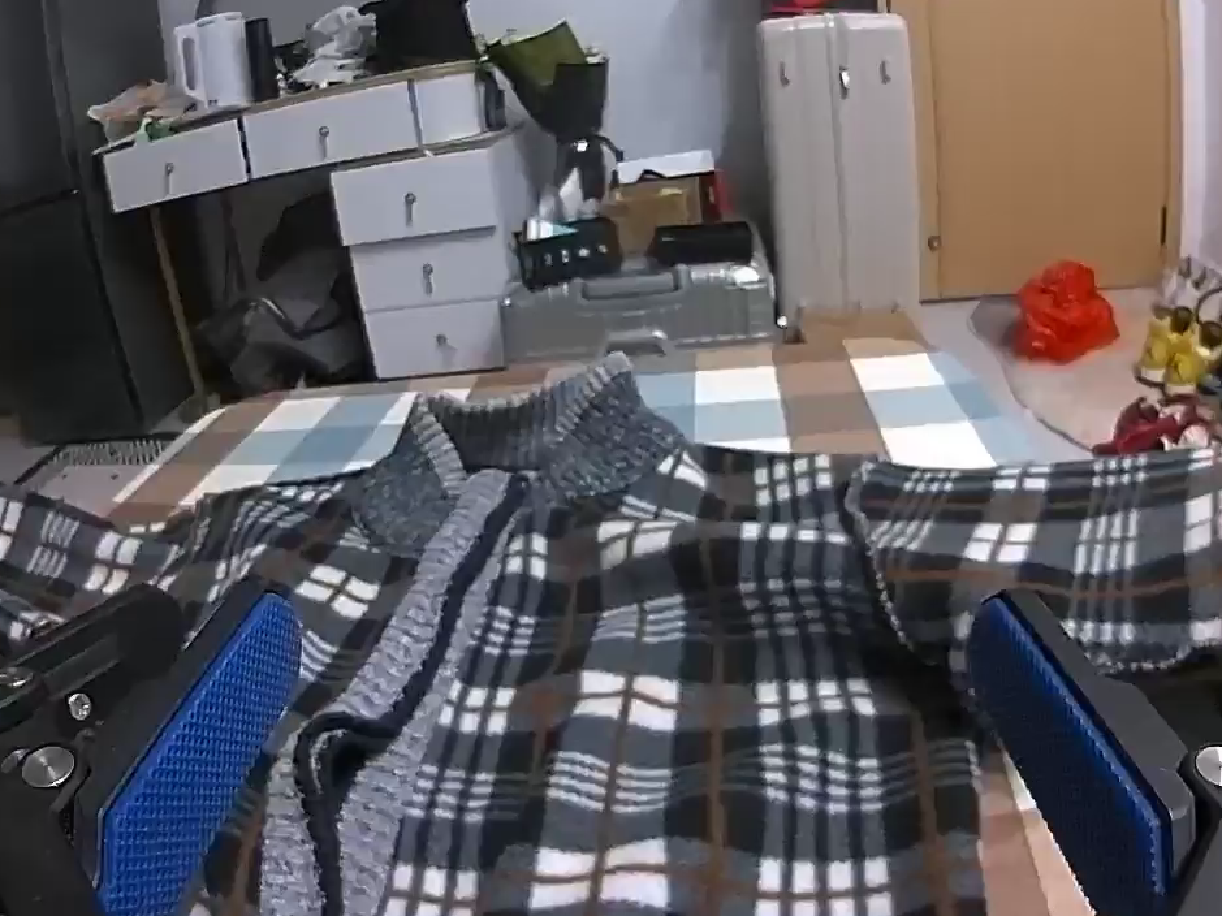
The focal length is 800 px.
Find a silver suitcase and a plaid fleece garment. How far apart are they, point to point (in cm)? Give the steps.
Silver suitcase: pixel (640, 309), depth ≈ 130.1 cm
Plaid fleece garment: pixel (604, 825), depth ≈ 24.2 cm
Gap in the image plane ≈ 22.9 cm
Depth gap = 130.1 - 24.2 = 105.9 cm
Straight-line distance = sqrt(gap in the image plane^2 + depth gap^2) = sqrt(22.9^2 + 105.9^2) = 108.3 cm
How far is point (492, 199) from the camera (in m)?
1.479
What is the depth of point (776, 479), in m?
0.453
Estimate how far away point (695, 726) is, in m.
0.295
